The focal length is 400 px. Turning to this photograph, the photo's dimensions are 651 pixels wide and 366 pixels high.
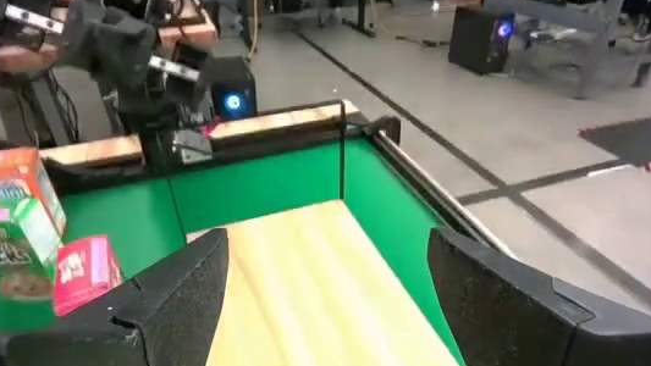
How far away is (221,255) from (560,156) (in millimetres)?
2443

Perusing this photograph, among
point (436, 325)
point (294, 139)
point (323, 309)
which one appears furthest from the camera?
point (294, 139)

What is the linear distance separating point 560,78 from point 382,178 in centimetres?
316.2

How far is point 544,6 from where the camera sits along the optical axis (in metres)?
3.198

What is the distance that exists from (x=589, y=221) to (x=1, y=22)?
78.81 inches

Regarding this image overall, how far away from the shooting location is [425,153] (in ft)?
7.375

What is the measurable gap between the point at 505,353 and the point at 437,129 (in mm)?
2506

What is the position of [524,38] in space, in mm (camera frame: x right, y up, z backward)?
(1757, 1282, -3638)

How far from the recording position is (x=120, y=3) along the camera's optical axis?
37.5 cm

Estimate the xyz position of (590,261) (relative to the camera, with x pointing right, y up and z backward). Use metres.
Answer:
(0.992, -0.296, -1.552)

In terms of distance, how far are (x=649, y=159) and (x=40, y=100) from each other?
2.871 meters

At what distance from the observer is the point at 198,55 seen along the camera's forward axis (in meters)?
0.398

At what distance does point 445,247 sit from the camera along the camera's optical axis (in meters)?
0.100

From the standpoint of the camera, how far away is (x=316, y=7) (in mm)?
4556

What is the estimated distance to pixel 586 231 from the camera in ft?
5.538

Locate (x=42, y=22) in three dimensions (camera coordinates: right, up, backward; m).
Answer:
(-0.253, 0.143, -0.338)

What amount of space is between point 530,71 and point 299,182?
3314 mm

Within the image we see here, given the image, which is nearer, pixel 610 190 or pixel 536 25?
pixel 610 190

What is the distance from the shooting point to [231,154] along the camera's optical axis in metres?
0.686

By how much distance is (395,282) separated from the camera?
39.9cm

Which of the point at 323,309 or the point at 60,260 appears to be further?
the point at 323,309

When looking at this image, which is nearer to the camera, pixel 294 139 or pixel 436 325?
pixel 436 325

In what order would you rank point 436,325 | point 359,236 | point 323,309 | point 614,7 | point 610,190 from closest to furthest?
point 323,309, point 436,325, point 359,236, point 610,190, point 614,7
